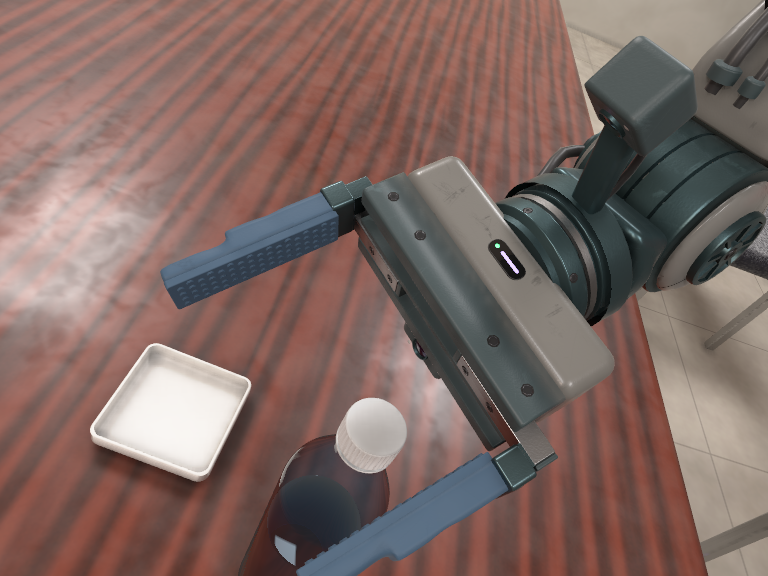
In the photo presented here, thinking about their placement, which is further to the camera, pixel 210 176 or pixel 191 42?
pixel 191 42

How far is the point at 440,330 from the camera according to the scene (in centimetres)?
22.4

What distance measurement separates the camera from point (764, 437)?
6.217 ft

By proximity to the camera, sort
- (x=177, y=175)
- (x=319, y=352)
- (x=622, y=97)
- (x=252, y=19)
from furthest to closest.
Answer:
(x=252, y=19) > (x=177, y=175) > (x=319, y=352) > (x=622, y=97)

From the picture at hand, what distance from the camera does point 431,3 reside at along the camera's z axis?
1.476m

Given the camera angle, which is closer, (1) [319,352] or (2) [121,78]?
(1) [319,352]

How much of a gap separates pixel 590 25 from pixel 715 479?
3.689 metres

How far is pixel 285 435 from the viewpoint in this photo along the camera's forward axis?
544 millimetres

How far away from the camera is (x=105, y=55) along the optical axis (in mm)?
859

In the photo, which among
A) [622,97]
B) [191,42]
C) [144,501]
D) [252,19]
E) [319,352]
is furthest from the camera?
[252,19]

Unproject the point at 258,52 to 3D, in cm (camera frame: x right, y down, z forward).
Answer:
(-23.0, -43.1, 101.5)

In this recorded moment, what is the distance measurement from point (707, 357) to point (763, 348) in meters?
0.357

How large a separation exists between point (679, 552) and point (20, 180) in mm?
851

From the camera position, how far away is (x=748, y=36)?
0.228 m

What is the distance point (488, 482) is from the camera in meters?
0.190

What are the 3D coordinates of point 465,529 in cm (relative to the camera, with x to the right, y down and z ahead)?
(7.9, 23.5, 54.0)

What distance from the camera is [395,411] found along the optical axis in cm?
27.9

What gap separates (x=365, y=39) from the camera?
119.8 centimetres

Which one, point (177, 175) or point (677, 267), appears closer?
point (677, 267)

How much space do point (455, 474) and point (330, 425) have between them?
1.286 feet

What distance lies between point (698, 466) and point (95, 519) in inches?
70.14

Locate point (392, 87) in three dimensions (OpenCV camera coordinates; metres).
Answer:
(0.017, -0.395, 1.093)

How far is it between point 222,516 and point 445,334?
351mm
